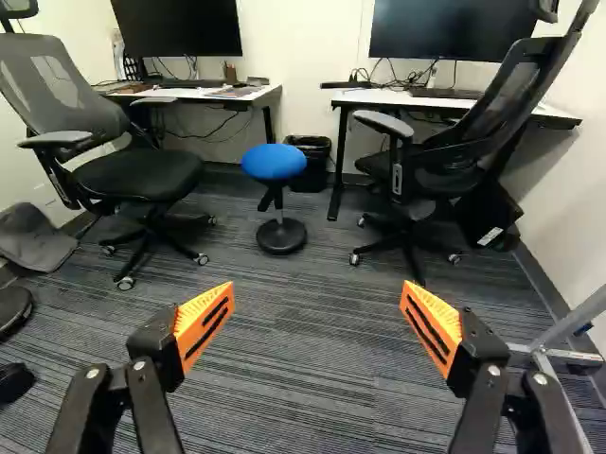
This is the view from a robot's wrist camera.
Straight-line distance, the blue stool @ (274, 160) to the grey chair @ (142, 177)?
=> 59 cm
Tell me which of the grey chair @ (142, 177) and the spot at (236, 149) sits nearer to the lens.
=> the grey chair @ (142, 177)
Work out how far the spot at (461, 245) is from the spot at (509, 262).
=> 28 cm
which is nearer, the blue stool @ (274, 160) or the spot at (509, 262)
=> the blue stool @ (274, 160)
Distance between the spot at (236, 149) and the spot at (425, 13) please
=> 167 cm
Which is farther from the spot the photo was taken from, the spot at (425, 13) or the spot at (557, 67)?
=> the spot at (425, 13)
